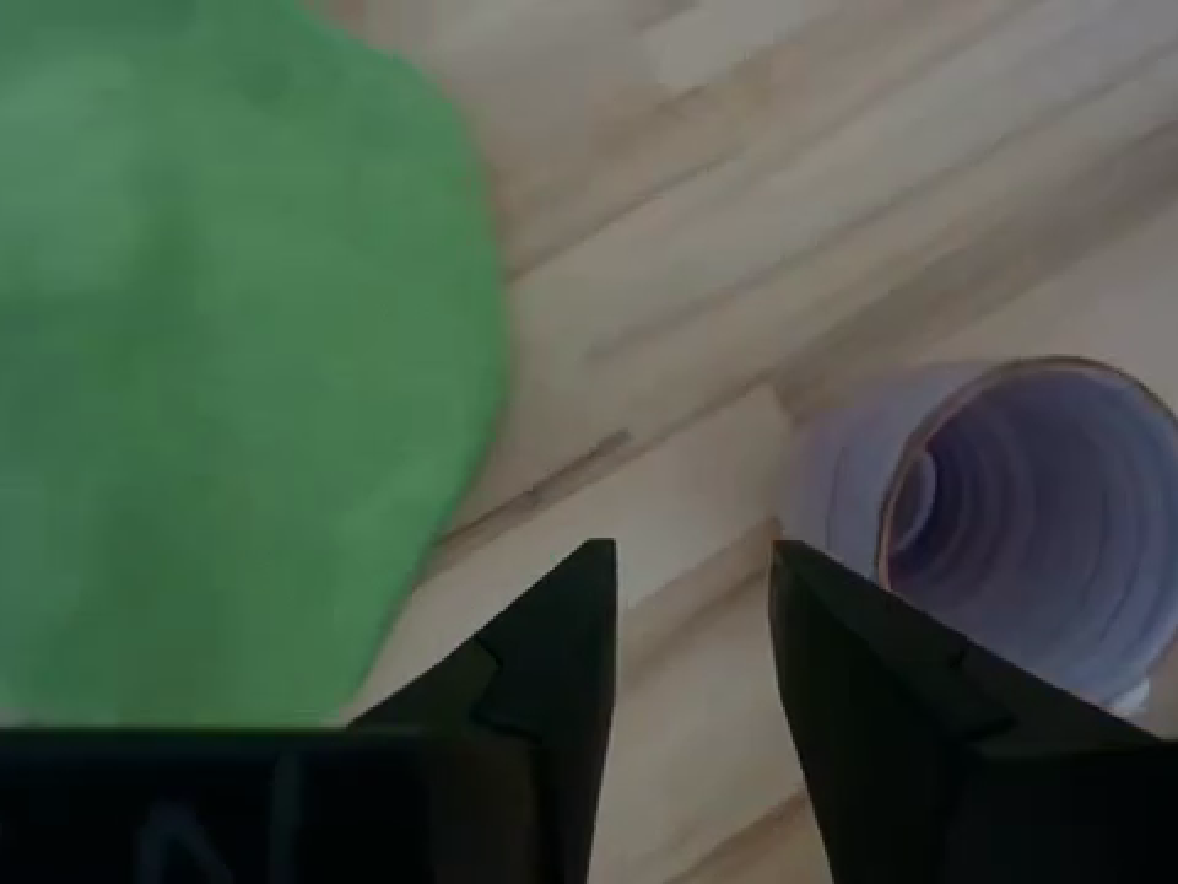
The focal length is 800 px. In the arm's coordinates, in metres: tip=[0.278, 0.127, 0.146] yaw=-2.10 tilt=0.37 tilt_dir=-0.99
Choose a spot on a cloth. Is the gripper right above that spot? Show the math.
Cloth: at (141, 369)
Going straight down, the gripper lands at: (585, 498)
Gap right in the image: about -0.131 m
Gap up in the image: about 0.042 m
Image right, in the arm's axes = (cos(yaw), sin(yaw)) = (cos(-2.10), sin(-2.10)) = (-0.505, -0.863)
Image up, in the arm's axes = (-sin(yaw), cos(yaw)) = (0.863, -0.505)
Move = gap right * image right + gap up * image up = -0.131 * (-0.505, -0.863) + 0.042 * (0.863, -0.505) = (0.102, 0.092) m
New position = tip + move = (0.278, 0.127) + (0.102, 0.092) = (0.380, 0.219) m
Length of the move = sqrt(0.102^2 + 0.092^2) = 0.137 m
Lined up (within 0.02 m)? 0.137 >= 0.02, so no
